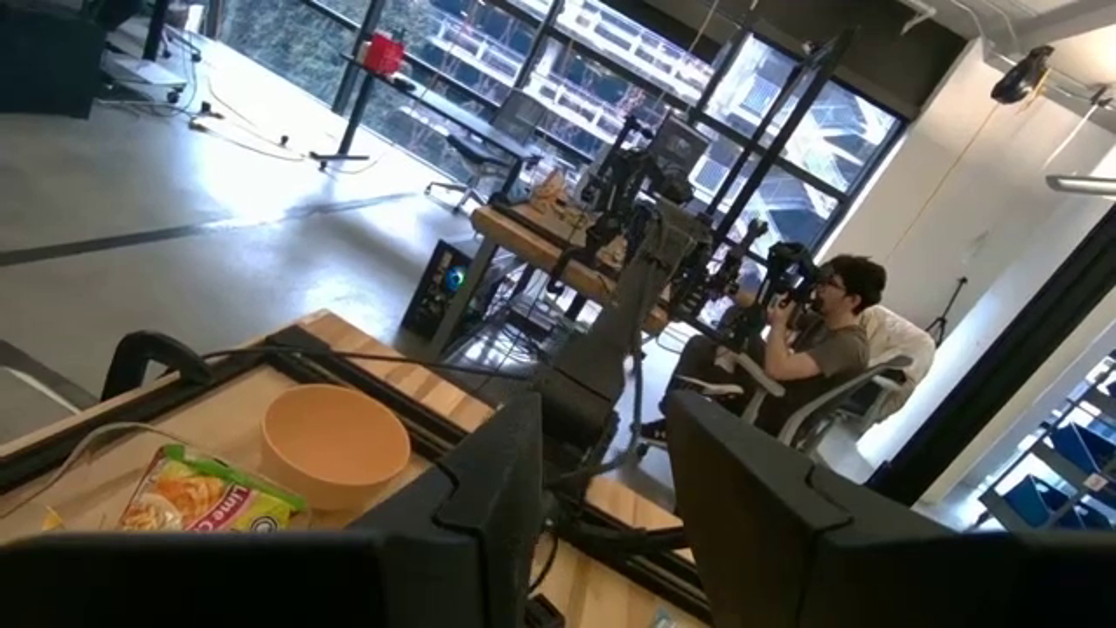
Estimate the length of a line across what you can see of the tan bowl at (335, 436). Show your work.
Physical size ≈ 13.6 cm
Opposite edges: (272, 405), (383, 480)
Size in pixels = √((383 − 272)² + (480 − 405)²) = 134 px
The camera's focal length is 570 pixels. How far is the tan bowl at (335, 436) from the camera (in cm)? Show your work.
Distance = focal length × physical size / size in pixels = 570 × 13.6 / 134 = 57.9 cm
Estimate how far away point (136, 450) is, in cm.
52.8
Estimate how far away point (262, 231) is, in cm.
287.5
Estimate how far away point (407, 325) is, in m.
2.731
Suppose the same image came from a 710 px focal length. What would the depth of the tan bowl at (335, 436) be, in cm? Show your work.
Distance = focal length × physical size / size in pixels = 710 × 13.6 / 134 = 72.1 cm
